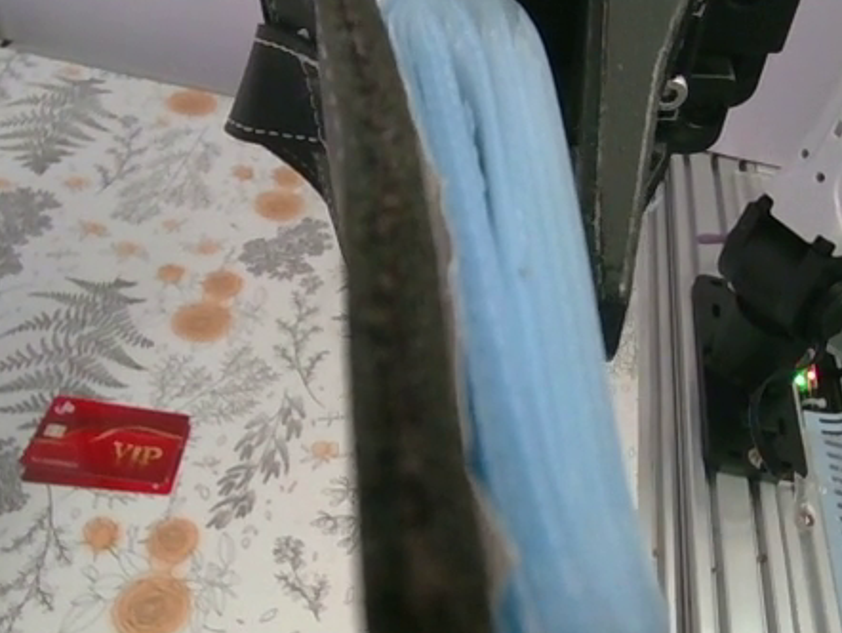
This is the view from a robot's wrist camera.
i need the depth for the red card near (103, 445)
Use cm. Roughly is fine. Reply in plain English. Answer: Somewhere near 50 cm.
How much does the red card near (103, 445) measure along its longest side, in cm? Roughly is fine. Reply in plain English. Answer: Around 9 cm long.
